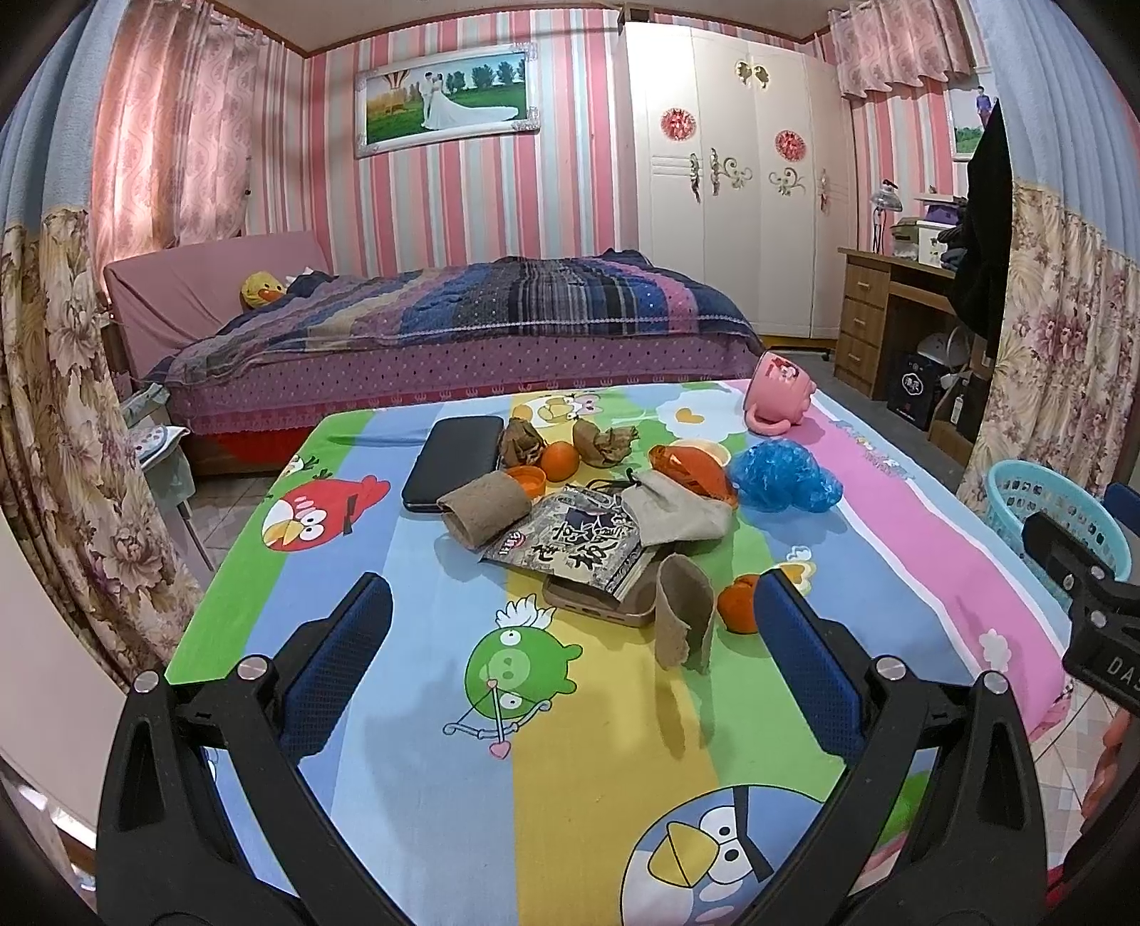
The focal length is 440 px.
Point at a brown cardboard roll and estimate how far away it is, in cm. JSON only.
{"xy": [481, 509], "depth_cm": 31.0}
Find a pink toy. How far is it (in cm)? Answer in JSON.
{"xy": [777, 399], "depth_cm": 45.3}
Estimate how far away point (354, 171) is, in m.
2.419
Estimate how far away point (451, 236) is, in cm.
274.8
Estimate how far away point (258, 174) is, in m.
1.825
